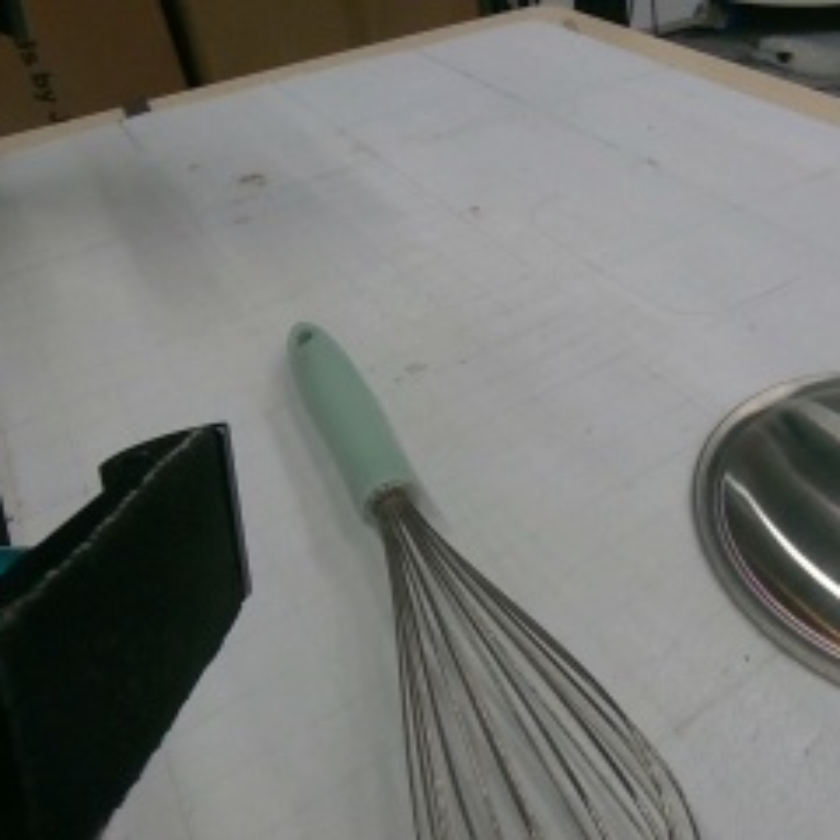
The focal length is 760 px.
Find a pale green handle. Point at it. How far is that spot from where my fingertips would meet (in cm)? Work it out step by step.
Where the fingertips would meet: at (581, 463), depth: about 11.2 cm
Pale green handle: at (337, 397), depth: about 28.0 cm
Forward = object depth - fingertip depth = 28.0 - 11.2 = 16.8 cm
Right of the fingertips: about -7.6 cm
Down from the fingertips: about -1.4 cm
Total distance = sqrt(forward^2 + right^2 + down^2) = sqrt(16.8^2 + (-7.6)^2 + (-1.4)^2) = 18.5 cm
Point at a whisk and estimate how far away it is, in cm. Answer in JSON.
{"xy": [533, 764], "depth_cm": 19.9}
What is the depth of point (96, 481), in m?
0.287
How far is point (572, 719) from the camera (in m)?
0.207
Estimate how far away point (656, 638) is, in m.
0.224
